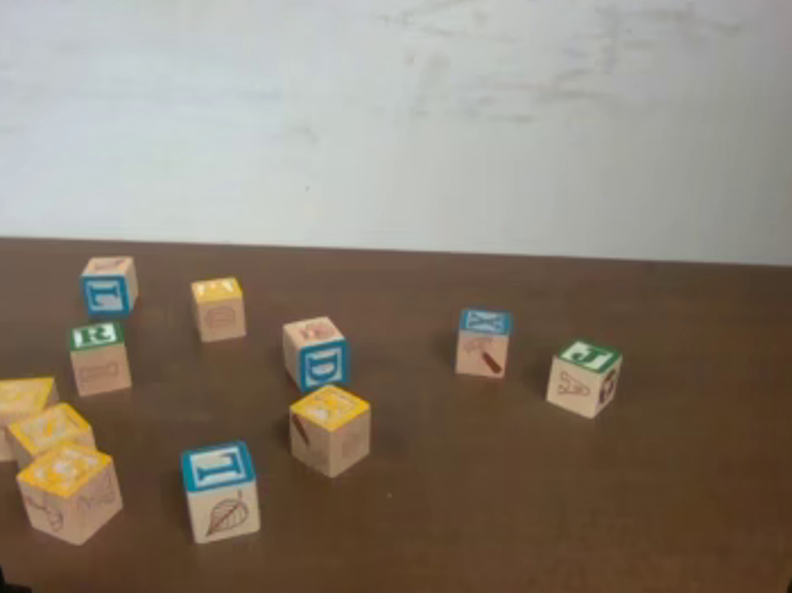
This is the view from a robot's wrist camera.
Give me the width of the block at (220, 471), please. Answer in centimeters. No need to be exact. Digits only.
3
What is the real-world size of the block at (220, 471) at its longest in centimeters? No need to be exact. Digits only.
4
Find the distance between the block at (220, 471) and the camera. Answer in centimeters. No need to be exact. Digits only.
33
